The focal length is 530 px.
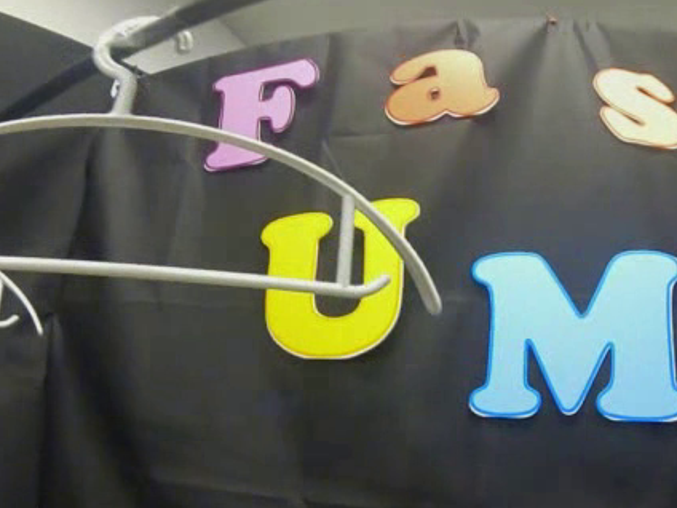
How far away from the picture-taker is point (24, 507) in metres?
0.802

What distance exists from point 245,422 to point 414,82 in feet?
2.731

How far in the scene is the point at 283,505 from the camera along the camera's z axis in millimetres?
695

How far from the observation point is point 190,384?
844 mm

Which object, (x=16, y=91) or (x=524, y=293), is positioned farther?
(x=16, y=91)

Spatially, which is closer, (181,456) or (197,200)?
(181,456)

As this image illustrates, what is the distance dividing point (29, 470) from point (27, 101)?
0.922 meters

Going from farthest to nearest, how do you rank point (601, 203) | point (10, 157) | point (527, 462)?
point (10, 157)
point (601, 203)
point (527, 462)

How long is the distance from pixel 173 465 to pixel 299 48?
110.5 centimetres

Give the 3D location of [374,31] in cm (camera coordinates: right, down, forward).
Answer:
(9.2, -63.0, 113.8)

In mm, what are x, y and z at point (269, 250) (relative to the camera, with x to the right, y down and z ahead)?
(-127, -11, 946)

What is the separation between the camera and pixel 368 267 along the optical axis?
83.2 cm

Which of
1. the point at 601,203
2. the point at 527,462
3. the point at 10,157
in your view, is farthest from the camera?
the point at 10,157

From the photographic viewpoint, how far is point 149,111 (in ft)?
4.199

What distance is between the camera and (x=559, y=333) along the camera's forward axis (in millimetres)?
689

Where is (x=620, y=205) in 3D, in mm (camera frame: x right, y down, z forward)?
(456, -121, 752)

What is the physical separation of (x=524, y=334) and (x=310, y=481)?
0.412 metres

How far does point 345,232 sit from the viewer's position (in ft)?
0.955

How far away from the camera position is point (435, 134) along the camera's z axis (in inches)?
36.96

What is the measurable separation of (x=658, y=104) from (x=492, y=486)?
851 mm

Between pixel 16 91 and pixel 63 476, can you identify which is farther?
pixel 16 91

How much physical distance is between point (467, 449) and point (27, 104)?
2.299 ft

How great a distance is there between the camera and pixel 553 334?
2.269 ft
